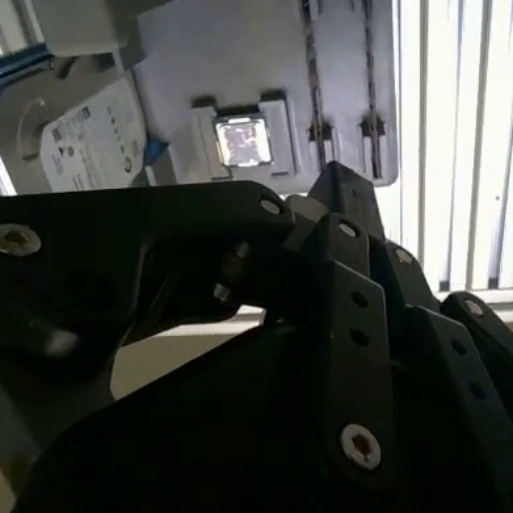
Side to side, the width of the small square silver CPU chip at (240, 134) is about 34 millimetres.
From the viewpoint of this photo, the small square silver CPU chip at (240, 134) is 346 millimetres away.
